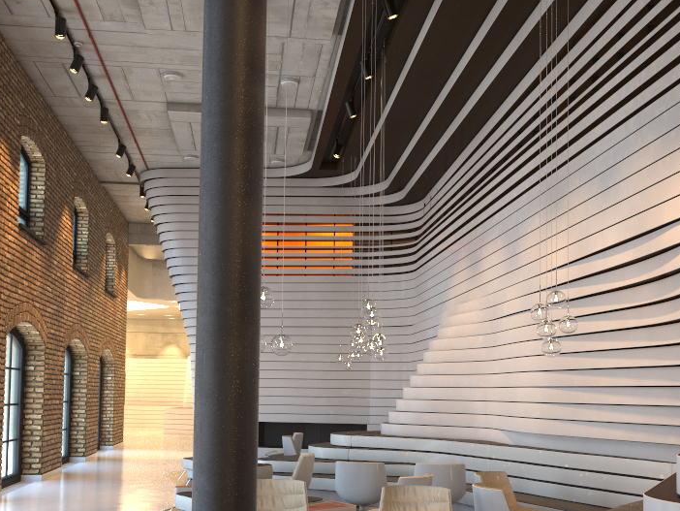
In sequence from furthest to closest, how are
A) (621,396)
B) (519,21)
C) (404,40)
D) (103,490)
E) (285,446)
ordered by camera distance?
1. (285,446)
2. (103,490)
3. (404,40)
4. (519,21)
5. (621,396)

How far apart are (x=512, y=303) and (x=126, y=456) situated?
11892 mm

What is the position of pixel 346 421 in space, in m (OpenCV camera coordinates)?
(0.13, 3.37, 17.16)

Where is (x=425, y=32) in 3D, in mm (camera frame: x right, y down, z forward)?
(1012, -2610, 10436)

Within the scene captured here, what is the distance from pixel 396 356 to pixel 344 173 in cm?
384

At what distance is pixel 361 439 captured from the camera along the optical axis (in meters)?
12.1

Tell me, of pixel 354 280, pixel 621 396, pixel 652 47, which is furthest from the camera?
pixel 354 280

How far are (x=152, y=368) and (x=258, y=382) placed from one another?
3180cm

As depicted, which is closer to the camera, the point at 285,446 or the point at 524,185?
the point at 524,185

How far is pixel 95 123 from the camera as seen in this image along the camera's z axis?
49.9 ft

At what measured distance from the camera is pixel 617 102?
25.8 feet

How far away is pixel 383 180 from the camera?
56.9 ft

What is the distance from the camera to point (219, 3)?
5155mm

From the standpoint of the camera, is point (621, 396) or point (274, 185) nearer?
point (621, 396)

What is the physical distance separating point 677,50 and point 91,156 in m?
12.9

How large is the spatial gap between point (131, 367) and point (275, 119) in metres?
23.7

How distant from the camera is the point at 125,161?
693 inches

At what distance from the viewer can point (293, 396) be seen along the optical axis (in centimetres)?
1742

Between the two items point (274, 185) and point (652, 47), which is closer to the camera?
point (652, 47)

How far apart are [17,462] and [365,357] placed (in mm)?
6982

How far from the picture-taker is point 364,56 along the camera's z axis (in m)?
12.0

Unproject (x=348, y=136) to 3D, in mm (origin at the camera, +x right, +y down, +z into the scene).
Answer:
(146, -2099, 15514)

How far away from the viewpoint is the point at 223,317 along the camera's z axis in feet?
15.9
